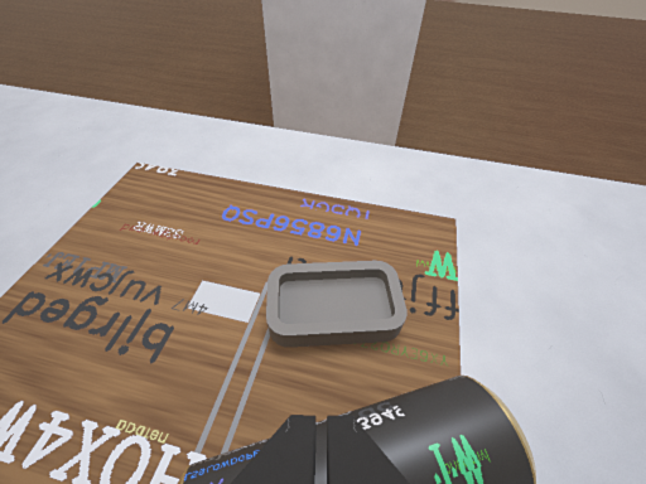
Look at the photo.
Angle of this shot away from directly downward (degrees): 41
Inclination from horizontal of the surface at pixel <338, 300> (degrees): 0
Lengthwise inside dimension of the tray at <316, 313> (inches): 2.8
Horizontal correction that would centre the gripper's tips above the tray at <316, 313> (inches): 3.6
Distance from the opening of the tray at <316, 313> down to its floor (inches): 0.4
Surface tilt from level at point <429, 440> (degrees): 8
